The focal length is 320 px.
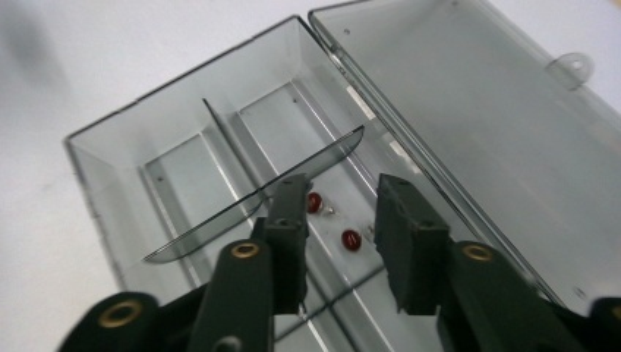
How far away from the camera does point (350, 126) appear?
0.597 ft

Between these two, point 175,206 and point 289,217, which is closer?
point 289,217

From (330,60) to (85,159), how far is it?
12.2cm

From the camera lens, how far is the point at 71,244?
0.567ft

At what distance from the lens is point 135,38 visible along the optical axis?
0.22 metres

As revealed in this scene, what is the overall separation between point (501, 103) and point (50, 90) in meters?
0.28

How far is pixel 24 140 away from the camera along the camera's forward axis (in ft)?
0.65

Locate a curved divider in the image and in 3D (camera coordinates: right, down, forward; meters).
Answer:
(257, 201), at (-0.026, 0.013, 0.159)

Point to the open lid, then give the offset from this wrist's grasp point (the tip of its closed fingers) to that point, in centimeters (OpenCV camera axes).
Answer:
[469,110], offset (8.3, -4.4, 7.0)

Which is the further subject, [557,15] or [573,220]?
[557,15]

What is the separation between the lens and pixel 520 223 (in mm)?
160

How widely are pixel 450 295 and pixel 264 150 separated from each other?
5.23 inches

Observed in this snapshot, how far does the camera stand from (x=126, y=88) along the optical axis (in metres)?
0.20

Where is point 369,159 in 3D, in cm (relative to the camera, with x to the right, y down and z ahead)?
(3.2, -0.9, 17.2)

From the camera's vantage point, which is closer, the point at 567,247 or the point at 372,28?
the point at 567,247

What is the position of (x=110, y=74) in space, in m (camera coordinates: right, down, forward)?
(-0.133, -0.068, 0.210)

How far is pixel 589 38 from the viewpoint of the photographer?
191 mm

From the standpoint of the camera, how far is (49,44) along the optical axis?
224mm

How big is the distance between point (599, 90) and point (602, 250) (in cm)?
9.1
